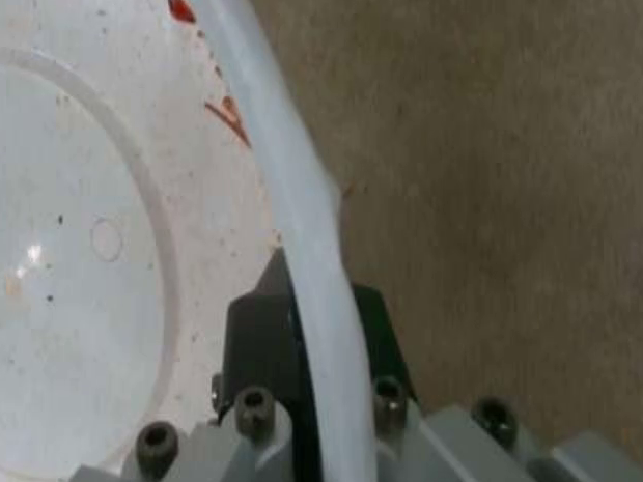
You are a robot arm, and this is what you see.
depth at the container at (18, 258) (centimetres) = 17.0
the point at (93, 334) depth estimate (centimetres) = 17.4
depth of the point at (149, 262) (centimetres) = 17.0
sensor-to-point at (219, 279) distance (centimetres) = 16.7
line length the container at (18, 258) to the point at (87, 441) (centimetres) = 5.8
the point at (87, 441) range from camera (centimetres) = 18.2
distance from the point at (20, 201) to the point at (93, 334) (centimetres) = 4.4
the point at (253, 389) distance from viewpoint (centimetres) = 9.8
